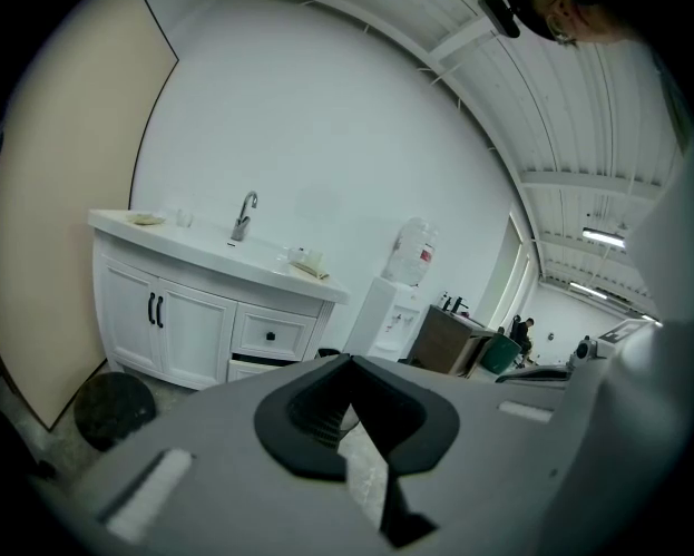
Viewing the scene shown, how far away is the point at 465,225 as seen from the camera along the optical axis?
1.474 m

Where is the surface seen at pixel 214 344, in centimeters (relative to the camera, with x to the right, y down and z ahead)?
(-48.1, 24.4, 49.5)

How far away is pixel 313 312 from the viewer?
2.003 feet

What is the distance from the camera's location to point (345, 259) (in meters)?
1.091

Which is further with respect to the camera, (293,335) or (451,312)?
(451,312)

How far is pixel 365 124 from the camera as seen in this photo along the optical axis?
2.844ft

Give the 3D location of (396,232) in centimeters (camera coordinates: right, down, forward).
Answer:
(35.8, -33.5, 117.6)

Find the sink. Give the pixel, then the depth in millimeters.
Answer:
(242, 246), 734 millimeters

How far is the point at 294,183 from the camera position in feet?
2.760

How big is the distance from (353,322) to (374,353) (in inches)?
11.86

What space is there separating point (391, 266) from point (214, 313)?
1033 mm

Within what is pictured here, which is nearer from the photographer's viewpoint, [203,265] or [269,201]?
[203,265]

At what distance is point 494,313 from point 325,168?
13.659 ft

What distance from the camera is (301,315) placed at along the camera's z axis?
1.951ft

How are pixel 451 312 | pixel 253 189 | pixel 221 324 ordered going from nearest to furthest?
pixel 221 324, pixel 253 189, pixel 451 312

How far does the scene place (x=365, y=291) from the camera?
1.223 meters

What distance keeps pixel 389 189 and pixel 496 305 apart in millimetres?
3309

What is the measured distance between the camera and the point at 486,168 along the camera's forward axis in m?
1.431
